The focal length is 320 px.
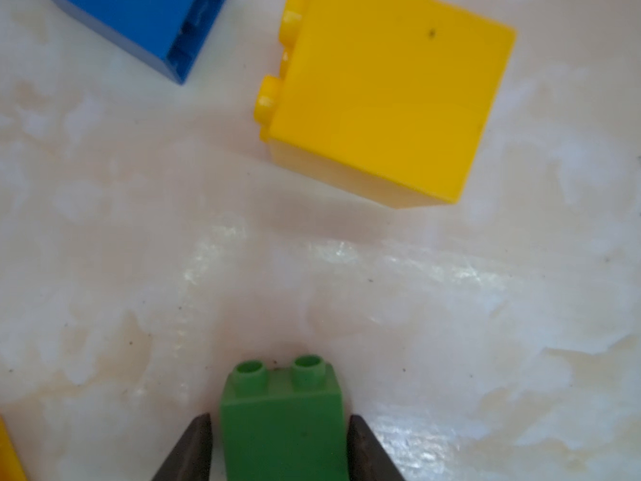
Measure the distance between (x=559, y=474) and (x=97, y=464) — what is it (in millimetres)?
143

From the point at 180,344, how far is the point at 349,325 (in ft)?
0.168

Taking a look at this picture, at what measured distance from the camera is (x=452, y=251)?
10.0cm

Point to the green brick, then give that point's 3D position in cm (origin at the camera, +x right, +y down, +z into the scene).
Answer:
(285,462), at (-0.9, 5.2, 7.9)

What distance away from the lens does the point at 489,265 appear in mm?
101

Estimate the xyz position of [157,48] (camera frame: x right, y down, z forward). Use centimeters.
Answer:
(-3.8, -4.2, 7.2)

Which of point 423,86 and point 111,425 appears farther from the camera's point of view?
point 111,425

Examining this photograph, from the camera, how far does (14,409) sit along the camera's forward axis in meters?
0.086

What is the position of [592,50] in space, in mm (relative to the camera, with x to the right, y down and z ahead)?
(74, -49, 101)

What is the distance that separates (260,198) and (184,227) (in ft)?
0.077

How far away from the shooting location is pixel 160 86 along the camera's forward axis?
0.086 m

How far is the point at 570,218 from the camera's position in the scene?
4.07 inches

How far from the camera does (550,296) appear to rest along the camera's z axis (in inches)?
4.10

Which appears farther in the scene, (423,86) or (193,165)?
(193,165)

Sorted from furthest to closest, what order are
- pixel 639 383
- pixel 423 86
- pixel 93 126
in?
pixel 639 383 > pixel 93 126 > pixel 423 86

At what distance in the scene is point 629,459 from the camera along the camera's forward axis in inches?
4.34

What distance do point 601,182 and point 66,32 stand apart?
0.157 m

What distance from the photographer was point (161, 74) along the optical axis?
0.283ft
